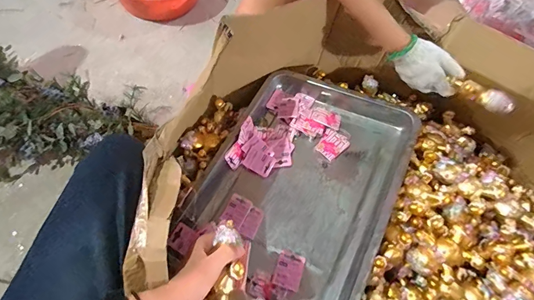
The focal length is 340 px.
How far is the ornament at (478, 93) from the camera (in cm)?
58.6
